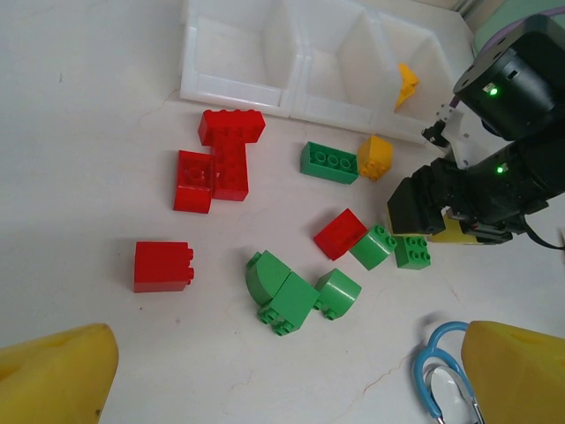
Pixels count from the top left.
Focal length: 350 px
1. Suppose someone at the camera is told the yellow block at pixel <375, 157> is leftward of the red L-group at pixel <221, 159>. Were they told the truth?
no
2. Suppose the green brick at pixel <328, 162> is pushed on its left side, camera view. Does it slide toward the red L-group at pixel <221, 159>?
no
3. Reading the camera's view from left to right, is the gripper reached before the yellow block at pixel <375, 157>?
yes
